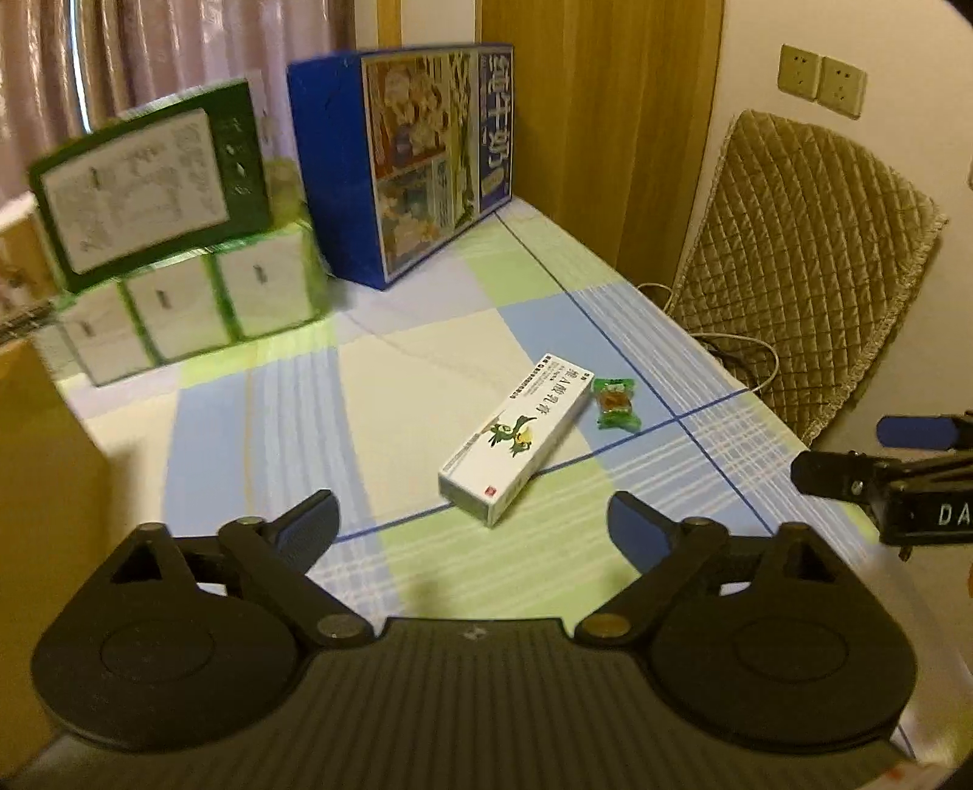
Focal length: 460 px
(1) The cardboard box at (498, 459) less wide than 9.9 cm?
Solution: Yes.
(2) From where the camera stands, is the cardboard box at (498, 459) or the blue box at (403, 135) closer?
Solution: The cardboard box.
